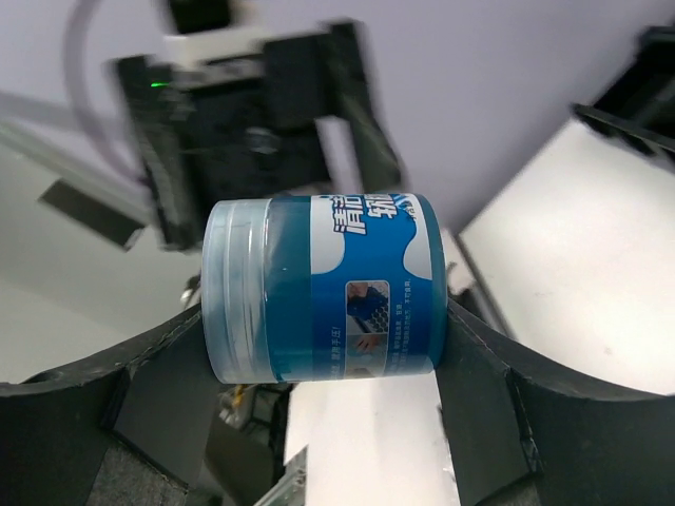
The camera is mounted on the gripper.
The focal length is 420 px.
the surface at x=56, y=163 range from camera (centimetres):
69.3
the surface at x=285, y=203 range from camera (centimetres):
12.5
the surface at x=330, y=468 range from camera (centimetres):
76.5
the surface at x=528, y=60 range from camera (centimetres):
69.8
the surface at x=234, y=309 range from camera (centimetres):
11.4
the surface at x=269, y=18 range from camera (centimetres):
65.4
